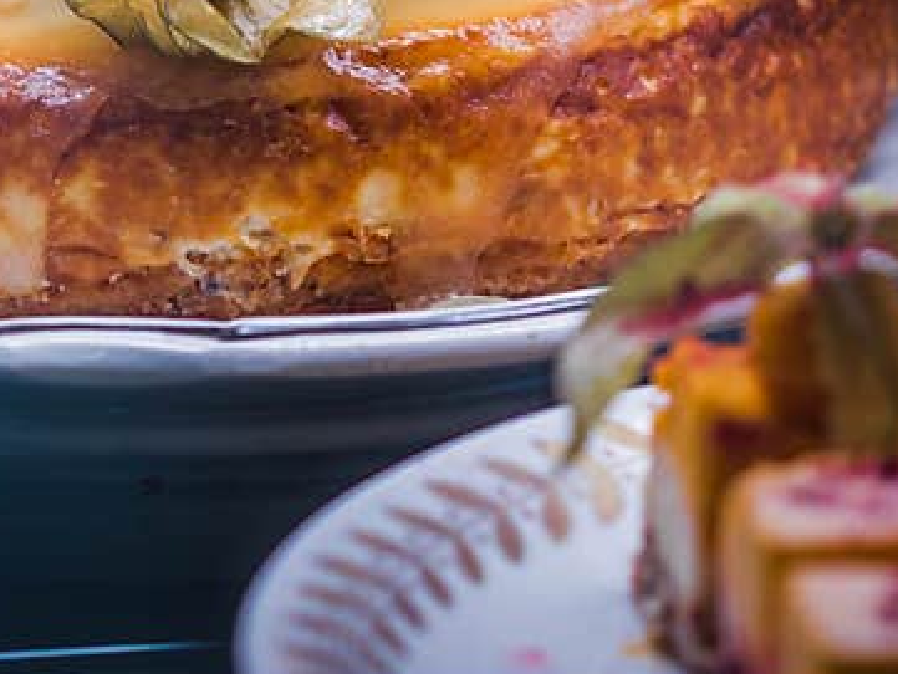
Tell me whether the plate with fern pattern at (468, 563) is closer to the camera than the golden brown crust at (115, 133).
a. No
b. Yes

b

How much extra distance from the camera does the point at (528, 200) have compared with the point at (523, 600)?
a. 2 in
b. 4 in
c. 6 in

b

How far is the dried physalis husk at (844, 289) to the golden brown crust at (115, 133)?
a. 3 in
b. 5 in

b

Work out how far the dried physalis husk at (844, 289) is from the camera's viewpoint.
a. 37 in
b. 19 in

b

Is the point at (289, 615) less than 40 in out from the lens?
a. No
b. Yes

b

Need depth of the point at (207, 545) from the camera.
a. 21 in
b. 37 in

a

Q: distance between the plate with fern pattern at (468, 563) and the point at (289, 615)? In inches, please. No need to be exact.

1 in

